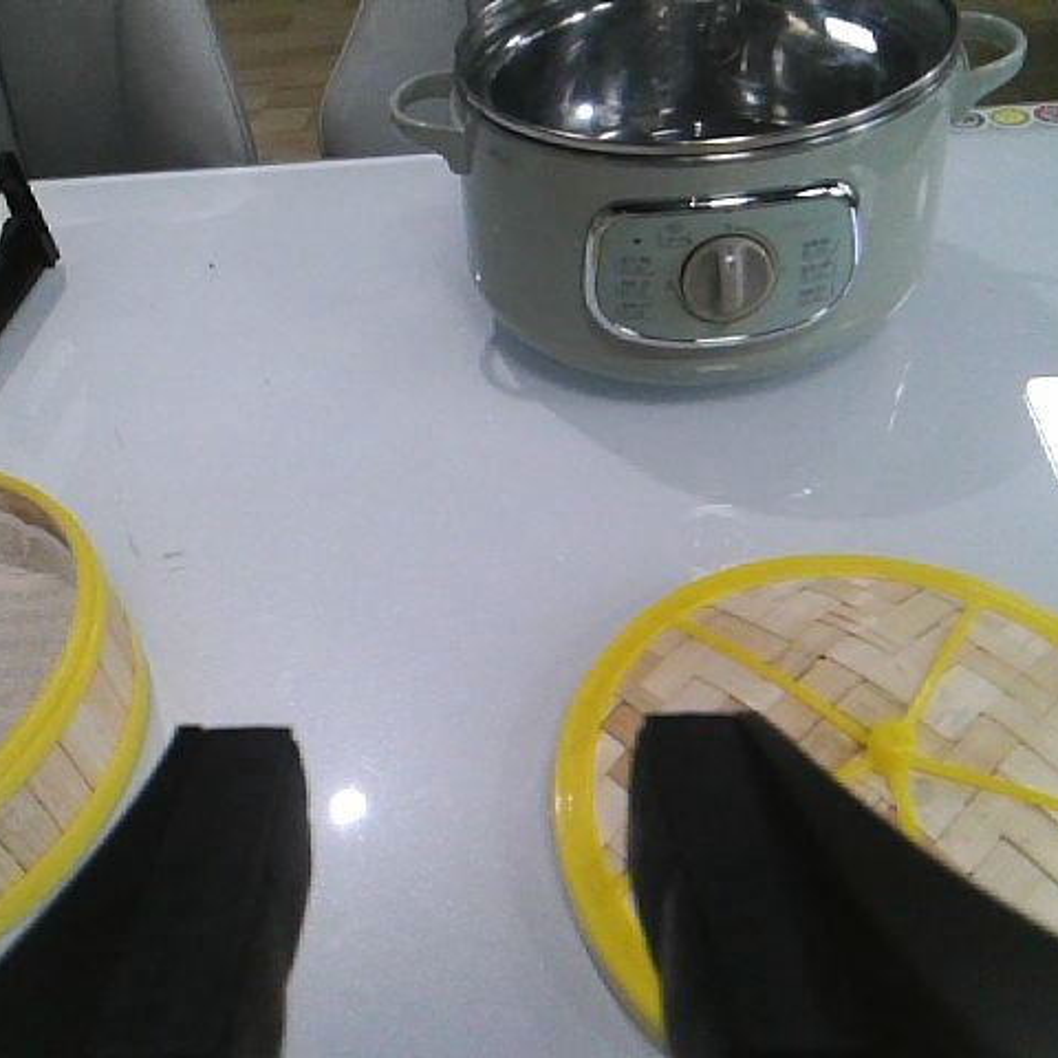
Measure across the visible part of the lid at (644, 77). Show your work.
Physical size ≈ 22.1 cm
Endpoints: (459, 77), (944, 77)
Size in pixels = 944 - 459 = 485 px
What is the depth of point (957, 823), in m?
0.344
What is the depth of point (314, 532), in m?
0.527
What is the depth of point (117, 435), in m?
0.602
